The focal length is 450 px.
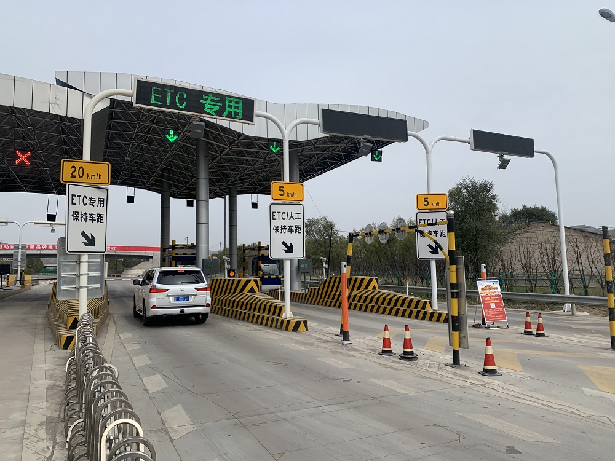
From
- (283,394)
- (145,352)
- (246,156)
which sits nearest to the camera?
(283,394)

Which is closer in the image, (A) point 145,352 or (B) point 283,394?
(B) point 283,394

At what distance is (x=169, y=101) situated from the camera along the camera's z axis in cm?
1127

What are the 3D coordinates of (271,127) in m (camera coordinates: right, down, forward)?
(-2.06, -5.91, 25.72)

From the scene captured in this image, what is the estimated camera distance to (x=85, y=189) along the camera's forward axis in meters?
8.27

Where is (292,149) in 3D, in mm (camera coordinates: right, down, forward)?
(-995, -5339, 29594)

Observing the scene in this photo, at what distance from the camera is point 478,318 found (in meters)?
16.2

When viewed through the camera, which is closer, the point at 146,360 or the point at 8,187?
the point at 146,360

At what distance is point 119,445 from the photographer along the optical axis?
2986 mm

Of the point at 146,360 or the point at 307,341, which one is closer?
the point at 146,360

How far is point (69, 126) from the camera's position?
977 inches

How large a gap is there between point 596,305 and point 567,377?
10.2m

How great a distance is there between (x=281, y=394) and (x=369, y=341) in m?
5.13

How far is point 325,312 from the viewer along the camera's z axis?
18484 mm

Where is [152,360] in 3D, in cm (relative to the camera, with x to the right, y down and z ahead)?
(-306, 258, 888)

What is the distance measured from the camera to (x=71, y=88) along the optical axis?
20.6m

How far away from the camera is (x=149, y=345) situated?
1063 centimetres

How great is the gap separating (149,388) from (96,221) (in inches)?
132

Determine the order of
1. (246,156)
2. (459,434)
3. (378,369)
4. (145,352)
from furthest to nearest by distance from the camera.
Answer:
(246,156)
(145,352)
(378,369)
(459,434)

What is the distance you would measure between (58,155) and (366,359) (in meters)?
28.8

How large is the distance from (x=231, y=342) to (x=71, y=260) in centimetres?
424

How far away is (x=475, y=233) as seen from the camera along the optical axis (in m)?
29.3

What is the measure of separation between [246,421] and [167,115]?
21.9 metres
